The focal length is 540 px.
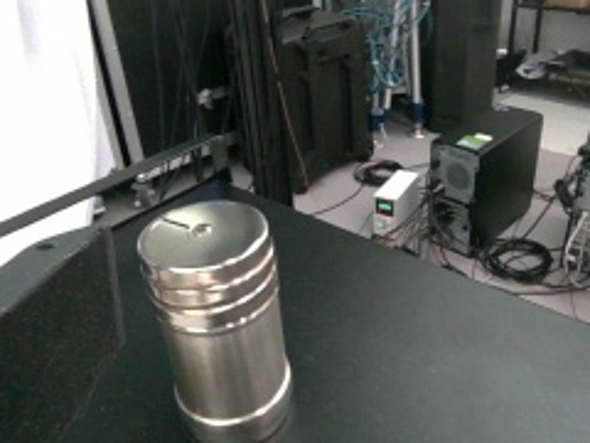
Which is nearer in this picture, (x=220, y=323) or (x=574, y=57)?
(x=220, y=323)

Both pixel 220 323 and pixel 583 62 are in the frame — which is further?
pixel 583 62

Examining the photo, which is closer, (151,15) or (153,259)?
(153,259)

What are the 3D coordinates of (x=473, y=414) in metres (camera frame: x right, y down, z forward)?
(0.066, 0.071, 0.193)

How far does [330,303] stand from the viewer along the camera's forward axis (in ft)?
0.827

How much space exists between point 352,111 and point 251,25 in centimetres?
95.8

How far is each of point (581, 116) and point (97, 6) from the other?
7.025 ft

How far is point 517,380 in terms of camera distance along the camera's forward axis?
20.4cm

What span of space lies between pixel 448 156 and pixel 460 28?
884mm

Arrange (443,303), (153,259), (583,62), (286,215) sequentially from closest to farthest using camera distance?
(153,259), (443,303), (286,215), (583,62)

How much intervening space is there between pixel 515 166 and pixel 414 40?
0.837 m

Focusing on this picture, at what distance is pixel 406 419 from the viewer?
0.194 metres

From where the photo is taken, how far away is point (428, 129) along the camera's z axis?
2430mm

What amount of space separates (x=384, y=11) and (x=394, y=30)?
8.7cm

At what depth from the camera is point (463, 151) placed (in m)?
1.475

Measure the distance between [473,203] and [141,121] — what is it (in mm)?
1187

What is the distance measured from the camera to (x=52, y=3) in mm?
1571

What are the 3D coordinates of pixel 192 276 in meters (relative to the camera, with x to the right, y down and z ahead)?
(-0.028, 0.015, 0.151)

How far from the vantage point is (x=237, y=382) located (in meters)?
0.174

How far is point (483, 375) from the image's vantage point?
0.682 ft

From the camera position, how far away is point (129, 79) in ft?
6.091

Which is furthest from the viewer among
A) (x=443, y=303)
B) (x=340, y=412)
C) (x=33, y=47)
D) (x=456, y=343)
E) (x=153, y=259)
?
(x=33, y=47)

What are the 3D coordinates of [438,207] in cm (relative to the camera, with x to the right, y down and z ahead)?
(44.6, -4.2, 162.7)
